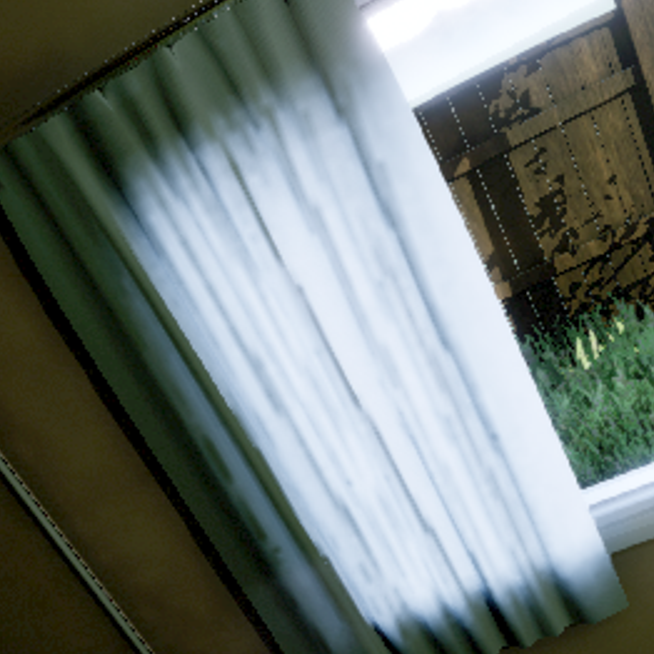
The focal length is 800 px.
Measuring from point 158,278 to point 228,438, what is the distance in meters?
0.37

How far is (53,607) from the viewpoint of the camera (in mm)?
2056

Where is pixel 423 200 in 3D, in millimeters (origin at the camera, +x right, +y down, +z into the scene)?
(189, -228, 1610)

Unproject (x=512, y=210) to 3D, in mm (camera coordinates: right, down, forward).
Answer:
(1448, -841, 6402)

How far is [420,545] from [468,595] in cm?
19

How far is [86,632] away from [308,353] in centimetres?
104

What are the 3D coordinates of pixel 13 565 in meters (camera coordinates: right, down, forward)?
(-0.81, 0.62, 2.03)

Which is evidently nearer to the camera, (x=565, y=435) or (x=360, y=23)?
(x=360, y=23)

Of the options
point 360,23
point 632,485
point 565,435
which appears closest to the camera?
point 360,23

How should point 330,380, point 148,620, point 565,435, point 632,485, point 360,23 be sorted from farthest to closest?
1. point 565,435
2. point 148,620
3. point 632,485
4. point 330,380
5. point 360,23

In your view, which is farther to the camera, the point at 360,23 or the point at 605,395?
the point at 605,395

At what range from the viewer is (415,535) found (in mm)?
1807

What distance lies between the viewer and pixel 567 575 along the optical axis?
5.90ft

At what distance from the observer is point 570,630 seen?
1914 mm

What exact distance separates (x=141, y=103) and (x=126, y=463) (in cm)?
80

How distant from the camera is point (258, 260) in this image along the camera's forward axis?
167 centimetres

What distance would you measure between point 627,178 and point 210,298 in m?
5.29

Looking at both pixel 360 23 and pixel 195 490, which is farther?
pixel 195 490

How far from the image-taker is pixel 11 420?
75.0 inches

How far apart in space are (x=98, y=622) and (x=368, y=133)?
141 centimetres

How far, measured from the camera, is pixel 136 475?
191 centimetres

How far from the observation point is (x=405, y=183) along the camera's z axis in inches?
63.2

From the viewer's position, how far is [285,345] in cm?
172
